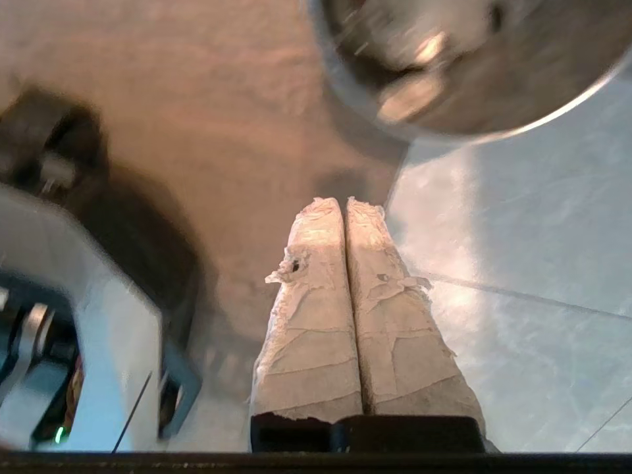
| camera depth of the point at (220, 236) | 69.3 centimetres. |
| the point at (42, 231) distance from lens | 38.9 centimetres. |
| spatial distance the point at (3, 264) to the point at (24, 156) | 11.1 centimetres. |
| the point at (3, 264) distance to camera | 41.3 centimetres. |
| the point at (42, 231) to the point at (288, 182) dist | 33.4 centimetres. |
| range the point at (126, 58) to the point at (220, 236) | 28.9 centimetres. |
